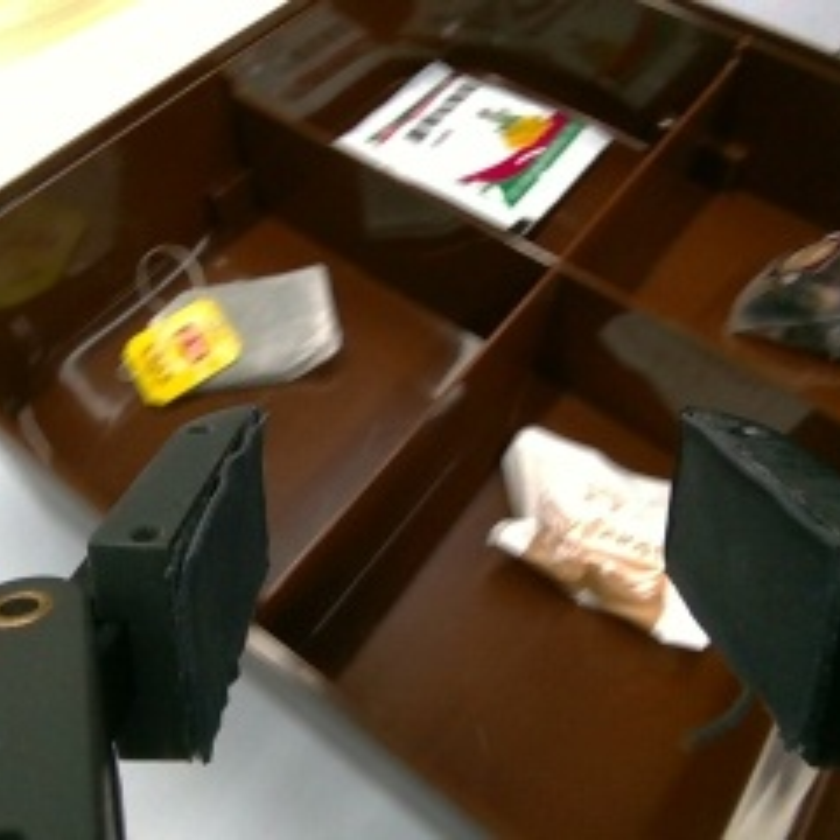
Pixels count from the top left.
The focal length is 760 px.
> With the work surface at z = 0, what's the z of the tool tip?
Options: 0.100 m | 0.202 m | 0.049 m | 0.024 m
0.100 m
